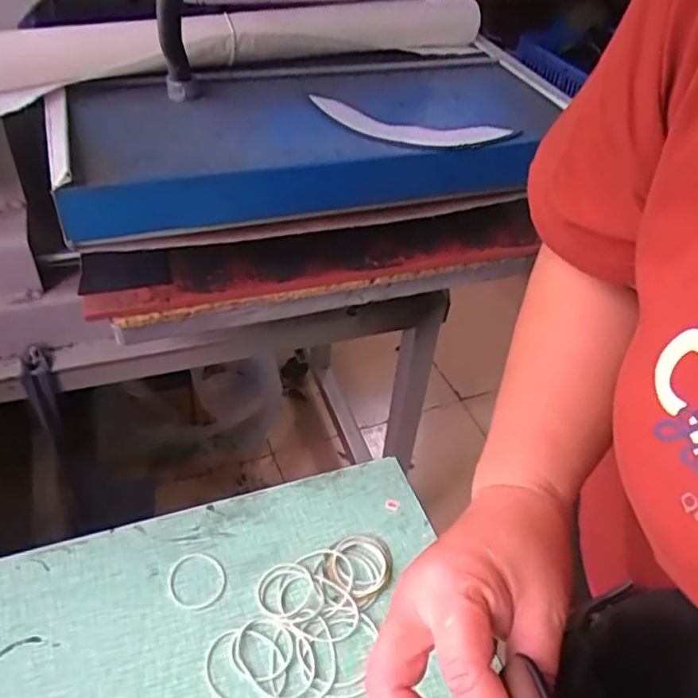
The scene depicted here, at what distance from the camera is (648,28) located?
0.862 feet

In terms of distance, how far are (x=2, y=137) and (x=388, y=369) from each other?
1138 mm

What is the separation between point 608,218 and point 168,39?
0.442m

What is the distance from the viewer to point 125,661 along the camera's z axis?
418 mm

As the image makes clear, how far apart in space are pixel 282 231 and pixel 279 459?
0.995 m

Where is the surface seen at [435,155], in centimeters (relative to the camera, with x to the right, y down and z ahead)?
(7.7, -17.3, 56.6)

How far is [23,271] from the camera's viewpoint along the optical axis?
66.3 cm

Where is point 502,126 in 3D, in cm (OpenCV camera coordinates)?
(14.1, -20.3, 57.8)

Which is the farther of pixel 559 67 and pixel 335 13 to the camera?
pixel 559 67

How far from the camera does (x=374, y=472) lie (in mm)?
545

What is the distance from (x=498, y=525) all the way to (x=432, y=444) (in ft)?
4.256

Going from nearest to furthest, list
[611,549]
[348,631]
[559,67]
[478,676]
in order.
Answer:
[478,676] → [611,549] → [348,631] → [559,67]

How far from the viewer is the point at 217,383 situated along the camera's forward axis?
129.6 cm

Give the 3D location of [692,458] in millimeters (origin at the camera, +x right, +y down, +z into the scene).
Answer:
(135, 43, 248)

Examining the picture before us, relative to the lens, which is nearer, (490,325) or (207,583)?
(207,583)

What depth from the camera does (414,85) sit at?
665 mm

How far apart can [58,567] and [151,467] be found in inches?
38.32

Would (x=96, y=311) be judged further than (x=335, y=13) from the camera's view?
No

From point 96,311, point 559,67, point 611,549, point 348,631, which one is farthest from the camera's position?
point 559,67

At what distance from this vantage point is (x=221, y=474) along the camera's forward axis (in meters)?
1.414

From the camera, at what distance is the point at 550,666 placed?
272 mm

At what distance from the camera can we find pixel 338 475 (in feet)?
1.764

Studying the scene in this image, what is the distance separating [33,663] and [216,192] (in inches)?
14.16
